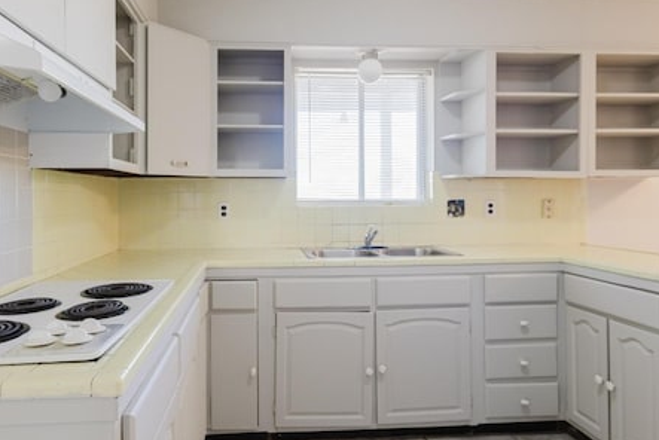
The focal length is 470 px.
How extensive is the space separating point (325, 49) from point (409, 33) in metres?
0.49

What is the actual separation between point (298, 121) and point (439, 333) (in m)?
1.49

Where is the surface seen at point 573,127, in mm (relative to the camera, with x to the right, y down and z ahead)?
(1403, -549, 2834)

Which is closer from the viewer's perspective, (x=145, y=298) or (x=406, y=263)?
(x=145, y=298)

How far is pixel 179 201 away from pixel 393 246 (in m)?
1.34

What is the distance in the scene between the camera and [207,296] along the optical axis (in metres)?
2.19

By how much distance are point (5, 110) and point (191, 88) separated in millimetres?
1058

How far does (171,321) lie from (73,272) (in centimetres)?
84

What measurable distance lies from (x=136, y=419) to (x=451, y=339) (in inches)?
72.1

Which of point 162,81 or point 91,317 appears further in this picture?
point 162,81

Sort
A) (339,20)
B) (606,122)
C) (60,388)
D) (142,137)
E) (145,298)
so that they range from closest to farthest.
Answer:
(60,388) → (145,298) → (142,137) → (339,20) → (606,122)

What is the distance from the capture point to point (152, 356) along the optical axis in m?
1.06

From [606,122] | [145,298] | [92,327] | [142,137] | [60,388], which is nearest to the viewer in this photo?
[60,388]

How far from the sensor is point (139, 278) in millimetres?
1716

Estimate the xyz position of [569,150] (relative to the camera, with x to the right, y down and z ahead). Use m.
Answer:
(1.40, -0.42, 2.88)

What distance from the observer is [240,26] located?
8.16ft

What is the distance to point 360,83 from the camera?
2.96 meters

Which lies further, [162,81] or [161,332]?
[162,81]

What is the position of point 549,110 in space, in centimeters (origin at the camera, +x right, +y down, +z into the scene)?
(137, -69, 304)

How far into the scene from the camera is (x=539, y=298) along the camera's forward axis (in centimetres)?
251

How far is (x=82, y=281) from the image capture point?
1664 mm

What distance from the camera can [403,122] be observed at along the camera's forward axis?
3.04 metres

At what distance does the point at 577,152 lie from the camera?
281 centimetres
